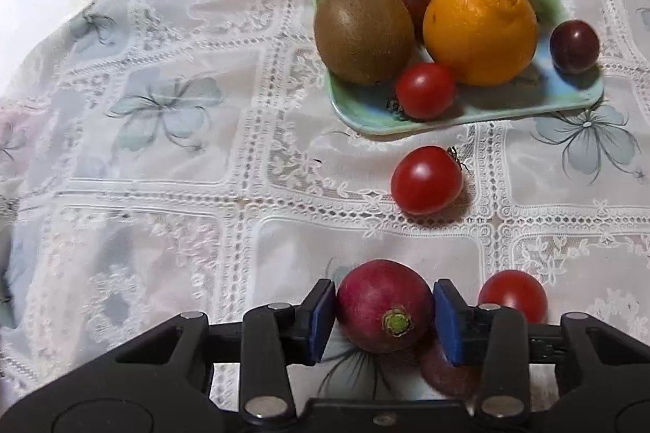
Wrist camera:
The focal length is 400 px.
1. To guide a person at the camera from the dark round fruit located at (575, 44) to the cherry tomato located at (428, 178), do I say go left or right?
left
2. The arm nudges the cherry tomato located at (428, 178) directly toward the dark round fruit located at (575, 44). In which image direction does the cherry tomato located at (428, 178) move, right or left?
right
